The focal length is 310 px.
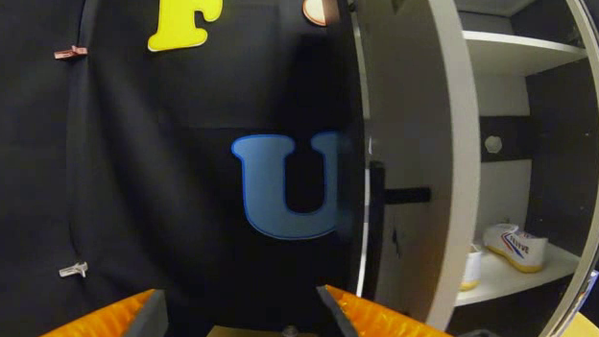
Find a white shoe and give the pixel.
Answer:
(515, 247)

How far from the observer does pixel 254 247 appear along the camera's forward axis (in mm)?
788

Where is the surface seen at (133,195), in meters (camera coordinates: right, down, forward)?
(-0.444, 0.090, 0.744)

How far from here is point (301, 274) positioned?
0.803 meters

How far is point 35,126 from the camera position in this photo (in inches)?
21.50

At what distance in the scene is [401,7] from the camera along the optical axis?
0.585 ft

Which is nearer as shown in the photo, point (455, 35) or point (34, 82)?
point (455, 35)

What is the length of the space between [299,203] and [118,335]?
0.712m

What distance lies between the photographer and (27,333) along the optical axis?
0.417m

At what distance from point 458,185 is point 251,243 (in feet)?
2.337

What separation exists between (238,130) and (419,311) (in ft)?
2.238

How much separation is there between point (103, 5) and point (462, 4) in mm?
1035

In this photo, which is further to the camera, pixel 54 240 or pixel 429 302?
pixel 54 240

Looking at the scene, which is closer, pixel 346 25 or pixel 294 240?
pixel 346 25

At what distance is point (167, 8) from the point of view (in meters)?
0.730

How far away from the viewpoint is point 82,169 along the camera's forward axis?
0.702 m

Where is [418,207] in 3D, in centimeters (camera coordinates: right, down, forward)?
(8.2, 3.1, 19.9)

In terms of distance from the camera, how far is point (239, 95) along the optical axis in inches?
30.04
